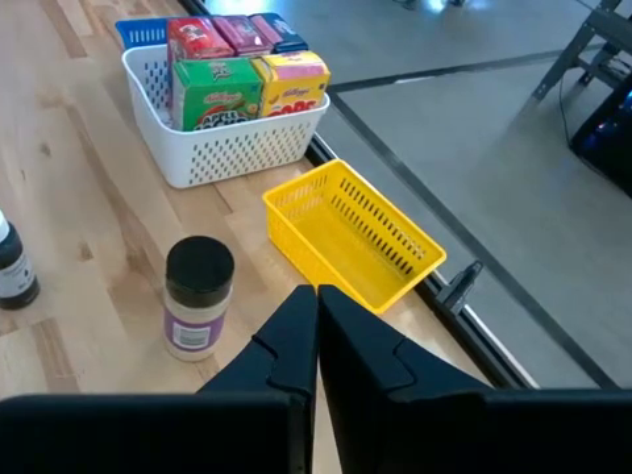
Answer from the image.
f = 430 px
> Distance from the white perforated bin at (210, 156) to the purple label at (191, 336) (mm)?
roughly 187 mm
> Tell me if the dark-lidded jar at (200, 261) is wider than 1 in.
Yes
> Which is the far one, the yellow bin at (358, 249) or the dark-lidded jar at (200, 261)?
The yellow bin is further.
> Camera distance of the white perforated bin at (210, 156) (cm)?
The camera is 42.5 cm from the white perforated bin at (210, 156).
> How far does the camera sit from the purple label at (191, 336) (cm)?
Depth: 31.8 cm.
